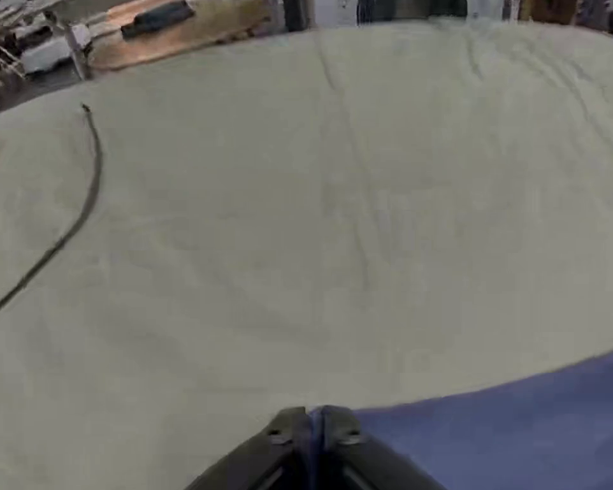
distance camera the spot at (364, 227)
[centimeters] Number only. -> 25.0
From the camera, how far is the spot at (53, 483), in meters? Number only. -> 0.147
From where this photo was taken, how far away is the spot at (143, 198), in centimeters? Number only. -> 29.6
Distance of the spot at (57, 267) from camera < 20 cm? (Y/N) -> N
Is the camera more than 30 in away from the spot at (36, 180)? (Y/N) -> N
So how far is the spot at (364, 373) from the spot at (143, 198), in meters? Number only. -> 0.234
